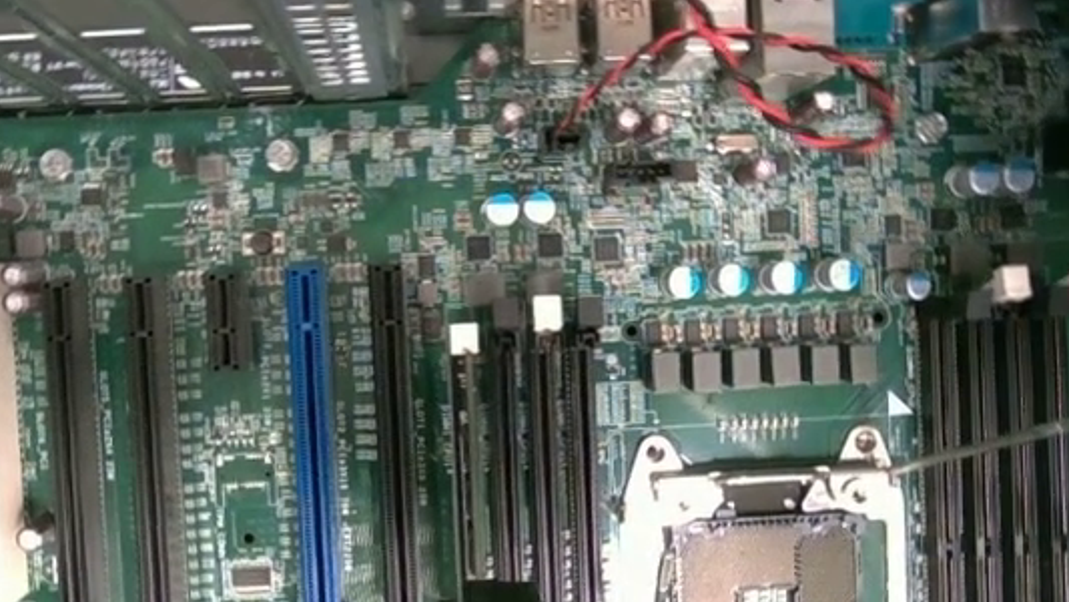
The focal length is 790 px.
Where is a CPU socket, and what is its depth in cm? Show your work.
Pixel: (773, 590)
Edges: (608, 579), (907, 579)
Size in pixels = 907 - 608 = 299 px
True size: about 8.1 cm
Depth = focal length * true size / size in pixels = 790 * 8.1 / 299 = 21.4 cm
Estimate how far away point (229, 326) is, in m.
0.196
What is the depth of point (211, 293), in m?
0.198
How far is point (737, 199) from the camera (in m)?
0.207
